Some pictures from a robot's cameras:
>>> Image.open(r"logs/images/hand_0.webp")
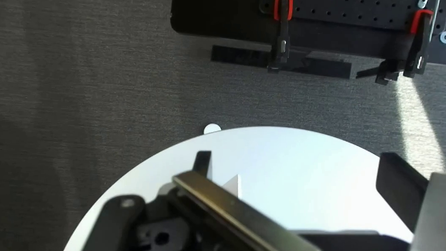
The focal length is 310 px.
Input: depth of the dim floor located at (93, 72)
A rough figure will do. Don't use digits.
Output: Five feet
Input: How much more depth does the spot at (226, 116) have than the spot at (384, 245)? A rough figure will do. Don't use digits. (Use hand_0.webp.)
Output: Four feet
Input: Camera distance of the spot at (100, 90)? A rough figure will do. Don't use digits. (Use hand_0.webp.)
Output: Five feet
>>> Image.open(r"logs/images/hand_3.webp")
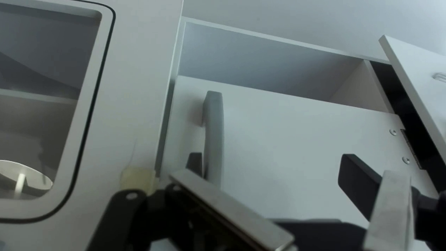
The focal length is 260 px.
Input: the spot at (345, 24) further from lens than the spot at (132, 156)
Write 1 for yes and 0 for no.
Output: 1
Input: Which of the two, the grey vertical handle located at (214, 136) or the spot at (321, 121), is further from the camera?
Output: The spot at (321, 121)
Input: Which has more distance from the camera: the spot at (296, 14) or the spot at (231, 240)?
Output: The spot at (296, 14)
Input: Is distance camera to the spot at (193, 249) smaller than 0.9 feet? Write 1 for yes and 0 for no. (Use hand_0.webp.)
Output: 1
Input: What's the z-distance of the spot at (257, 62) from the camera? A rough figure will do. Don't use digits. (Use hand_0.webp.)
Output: Four feet
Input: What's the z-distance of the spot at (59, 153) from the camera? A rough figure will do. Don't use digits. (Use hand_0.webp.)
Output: Five feet
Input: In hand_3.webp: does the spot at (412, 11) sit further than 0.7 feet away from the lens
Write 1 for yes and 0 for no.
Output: 1
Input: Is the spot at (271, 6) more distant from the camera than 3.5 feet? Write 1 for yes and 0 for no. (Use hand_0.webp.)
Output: 0
